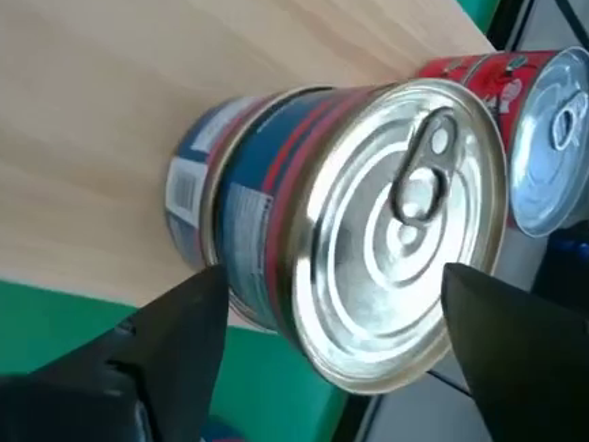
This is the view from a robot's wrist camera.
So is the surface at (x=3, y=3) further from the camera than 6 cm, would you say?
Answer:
Yes
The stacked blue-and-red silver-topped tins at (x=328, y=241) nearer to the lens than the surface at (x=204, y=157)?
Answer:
Yes
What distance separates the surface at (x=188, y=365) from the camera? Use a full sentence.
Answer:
The surface at (x=188, y=365) is at a depth of 7.9 cm.
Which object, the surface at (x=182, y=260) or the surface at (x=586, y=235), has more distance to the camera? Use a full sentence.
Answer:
Comparing how far the surface at (x=182, y=260) and the surface at (x=586, y=235) are from the camera, the farther is the surface at (x=586, y=235).
